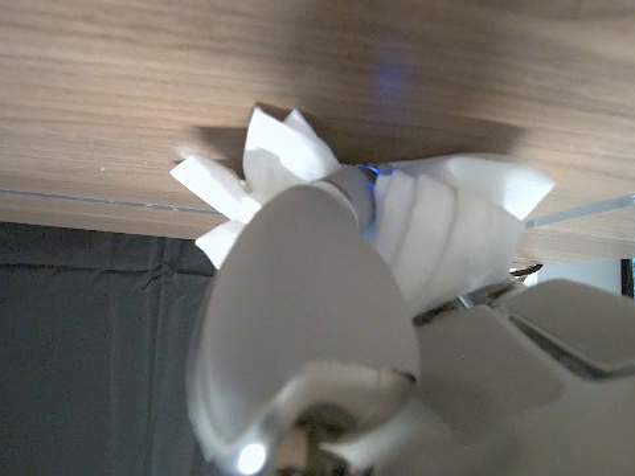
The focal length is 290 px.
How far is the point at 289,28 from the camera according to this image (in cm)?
6.8

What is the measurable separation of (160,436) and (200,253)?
1.262 ft

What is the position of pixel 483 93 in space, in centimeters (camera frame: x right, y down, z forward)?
(4.6, -3.6, 8.3)

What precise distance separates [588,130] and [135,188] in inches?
9.20

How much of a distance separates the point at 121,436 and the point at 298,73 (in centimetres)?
81.6

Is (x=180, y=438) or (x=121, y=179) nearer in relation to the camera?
(x=121, y=179)

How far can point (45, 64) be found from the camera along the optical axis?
0.285ft

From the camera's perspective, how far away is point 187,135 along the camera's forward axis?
4.76 inches

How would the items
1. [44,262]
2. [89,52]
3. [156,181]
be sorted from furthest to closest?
1. [44,262]
2. [156,181]
3. [89,52]

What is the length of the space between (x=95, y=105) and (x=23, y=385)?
810mm

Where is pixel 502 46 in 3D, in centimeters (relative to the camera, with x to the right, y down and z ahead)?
(4.1, -3.9, 6.8)

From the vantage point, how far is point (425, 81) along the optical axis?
0.263 ft

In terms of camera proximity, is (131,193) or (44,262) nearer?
(131,193)

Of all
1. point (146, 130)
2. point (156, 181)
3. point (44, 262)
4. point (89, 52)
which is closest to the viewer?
point (89, 52)

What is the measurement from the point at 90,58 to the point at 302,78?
59 millimetres

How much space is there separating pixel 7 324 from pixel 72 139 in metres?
0.742

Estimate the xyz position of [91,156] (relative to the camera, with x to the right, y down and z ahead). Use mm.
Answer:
(-116, -38, 152)

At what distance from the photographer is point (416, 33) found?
66mm

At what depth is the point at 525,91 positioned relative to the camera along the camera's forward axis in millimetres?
81

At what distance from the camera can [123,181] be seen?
187 mm

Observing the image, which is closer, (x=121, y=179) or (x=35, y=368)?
(x=121, y=179)

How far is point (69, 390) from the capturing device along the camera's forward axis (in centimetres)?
61.4

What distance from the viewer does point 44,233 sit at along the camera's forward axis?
23.78 inches
